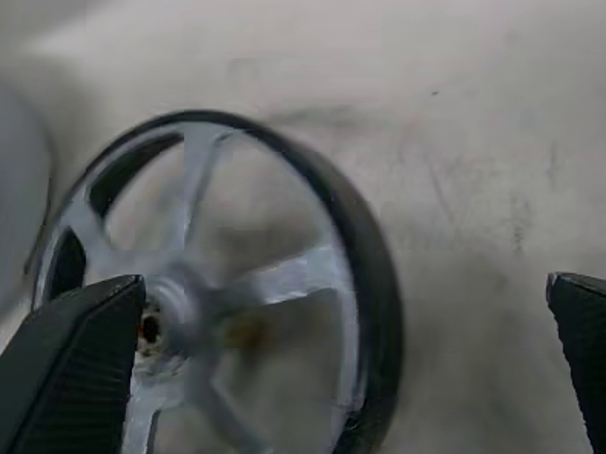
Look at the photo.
**Question:** depth check: the spoked rotor at (229, 332) vs the point at (92, 398), which is farther
**Answer:** The spoked rotor at (229, 332)

**Question:** What's the camera depth reading for the point at (370, 161)?
**Answer:** 14 centimeters

**Question:** Camera-to-point at (198, 51) range?
**Answer:** 16 centimeters

**Question:** Distance from the spoked rotor at (229, 332) to the point at (117, 411)?
**Answer:** 4 centimeters

**Question:** how far behind the point at (117, 411), depth-wise, is the point at (470, 362)?
**Answer:** 3 centimeters

**Question:** Of the point at (261, 442) and the point at (151, 213), which lies nearer to the camera?
**Answer:** The point at (261, 442)

**Question:** Distance of the point at (370, 161) relative to the point at (470, 362)?
**Answer:** 5 centimeters

